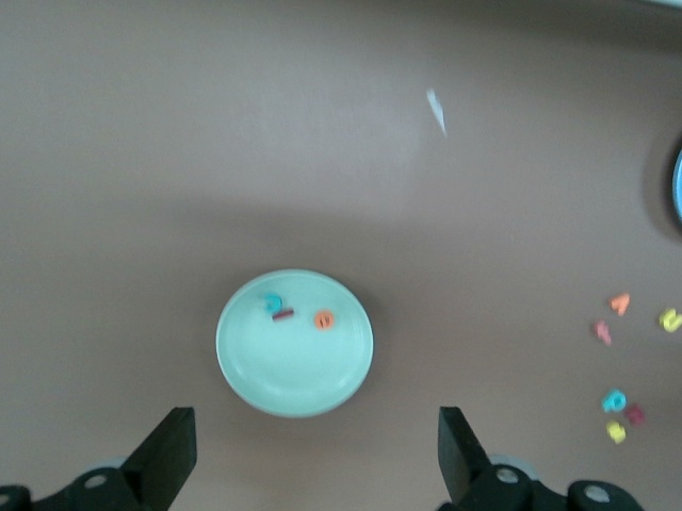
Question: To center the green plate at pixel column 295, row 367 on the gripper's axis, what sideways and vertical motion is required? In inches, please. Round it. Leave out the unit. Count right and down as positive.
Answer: -2, 5

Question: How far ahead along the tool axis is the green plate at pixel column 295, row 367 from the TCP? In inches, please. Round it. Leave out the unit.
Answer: 15

